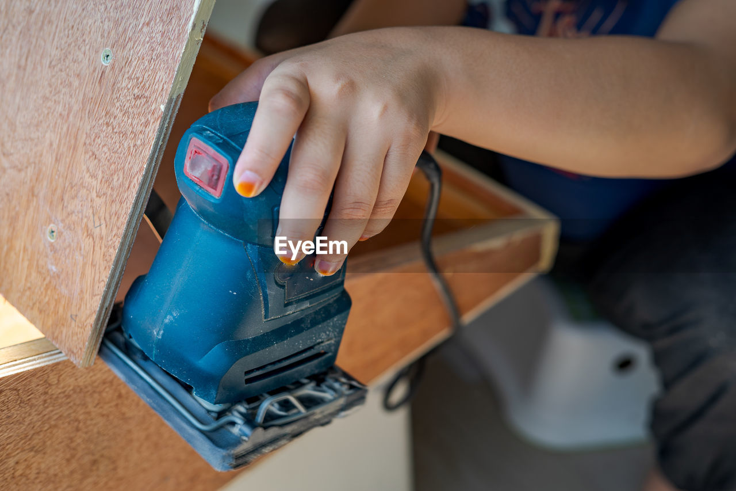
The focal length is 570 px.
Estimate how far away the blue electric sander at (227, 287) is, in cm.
37.5
